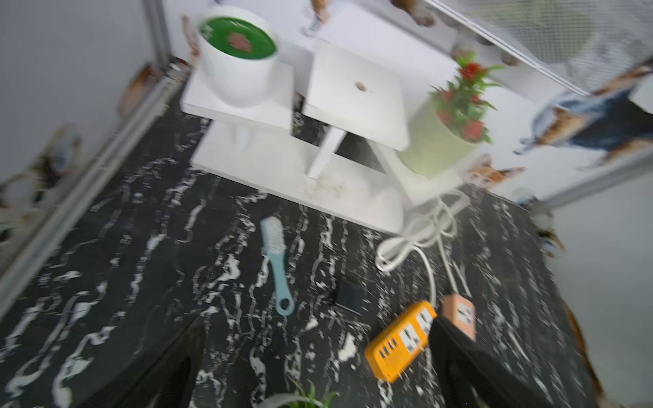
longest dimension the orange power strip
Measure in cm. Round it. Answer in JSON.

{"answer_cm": 16}

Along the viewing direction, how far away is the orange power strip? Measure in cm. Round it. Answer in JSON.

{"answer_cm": 39}

